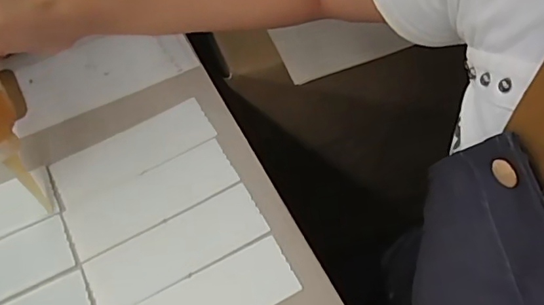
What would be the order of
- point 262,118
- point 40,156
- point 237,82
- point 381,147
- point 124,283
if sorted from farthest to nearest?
point 381,147 → point 262,118 → point 237,82 → point 40,156 → point 124,283

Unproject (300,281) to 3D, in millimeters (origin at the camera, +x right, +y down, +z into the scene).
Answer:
(22, 102, 386)

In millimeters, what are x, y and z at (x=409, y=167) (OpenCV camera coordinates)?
(240, 27, 855)

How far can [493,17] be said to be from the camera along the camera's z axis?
24.4 cm

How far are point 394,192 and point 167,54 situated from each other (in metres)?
0.538

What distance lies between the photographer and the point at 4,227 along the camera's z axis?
41.5cm

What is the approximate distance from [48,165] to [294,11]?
0.263 metres

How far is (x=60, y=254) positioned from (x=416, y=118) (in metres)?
0.544

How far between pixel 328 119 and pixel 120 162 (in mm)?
311

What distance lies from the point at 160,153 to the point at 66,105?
124mm

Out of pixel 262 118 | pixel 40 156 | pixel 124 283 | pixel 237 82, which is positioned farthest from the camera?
pixel 262 118

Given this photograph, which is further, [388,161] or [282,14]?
[388,161]

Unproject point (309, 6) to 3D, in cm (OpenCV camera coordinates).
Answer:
(3.4, -13.3, 44.5)

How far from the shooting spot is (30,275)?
395 mm

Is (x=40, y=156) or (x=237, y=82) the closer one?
(x=40, y=156)

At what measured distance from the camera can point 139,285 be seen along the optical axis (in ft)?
1.272

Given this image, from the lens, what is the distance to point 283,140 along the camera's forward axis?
0.662 m

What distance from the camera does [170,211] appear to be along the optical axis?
0.420 m

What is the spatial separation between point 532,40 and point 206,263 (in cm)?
28.1

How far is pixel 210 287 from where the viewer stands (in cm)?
38.7

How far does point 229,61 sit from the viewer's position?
52.1 cm

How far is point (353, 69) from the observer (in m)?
0.537

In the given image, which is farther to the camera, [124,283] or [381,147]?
[381,147]
